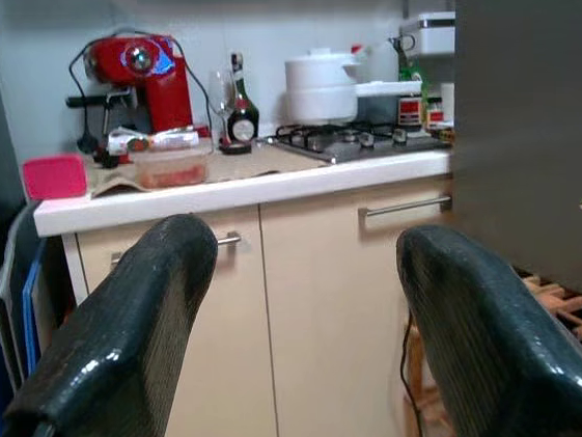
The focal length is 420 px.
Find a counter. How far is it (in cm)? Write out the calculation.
Position in the image: (248, 189)
Endpoints: (35, 220), (448, 166)
Apparent size = sqrt((448 - 35)^2 + (220 - 166)^2) = 417 px
Real size ≈ 72.1 cm
Distance from the camera = focal length * real size / apparent size = 420 * 72.1 / 417 = 72.6 cm
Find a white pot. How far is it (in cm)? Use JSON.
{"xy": [327, 92], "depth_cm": 104.7}
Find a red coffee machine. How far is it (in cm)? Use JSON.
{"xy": [149, 78], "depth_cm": 94.7}
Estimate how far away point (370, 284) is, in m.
0.842
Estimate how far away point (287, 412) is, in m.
0.867
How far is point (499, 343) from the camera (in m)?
0.062
